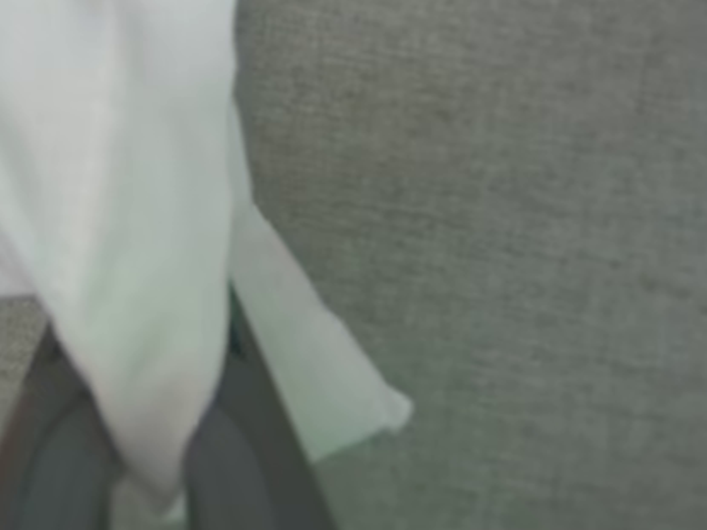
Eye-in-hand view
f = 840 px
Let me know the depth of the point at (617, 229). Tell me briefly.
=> Measured from the camera, the point at (617, 229) is 0.148 m away.
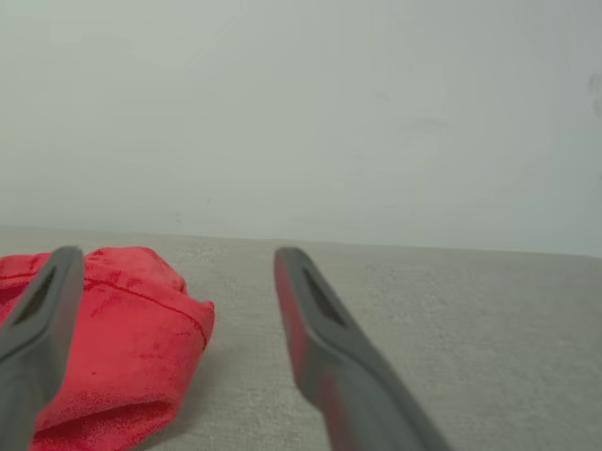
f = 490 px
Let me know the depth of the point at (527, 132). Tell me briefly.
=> Measured from the camera, the point at (527, 132) is 0.561 m away.
